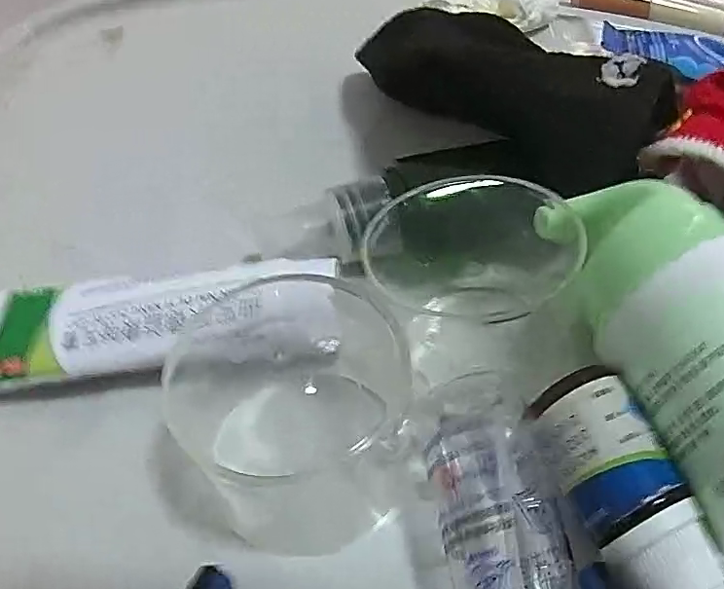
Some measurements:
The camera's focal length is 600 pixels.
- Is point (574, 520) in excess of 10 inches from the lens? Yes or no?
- No
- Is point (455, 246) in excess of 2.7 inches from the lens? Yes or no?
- Yes
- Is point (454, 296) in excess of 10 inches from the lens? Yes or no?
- No
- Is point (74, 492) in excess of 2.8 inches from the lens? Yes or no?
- Yes
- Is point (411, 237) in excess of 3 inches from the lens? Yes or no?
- Yes
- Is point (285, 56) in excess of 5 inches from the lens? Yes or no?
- Yes
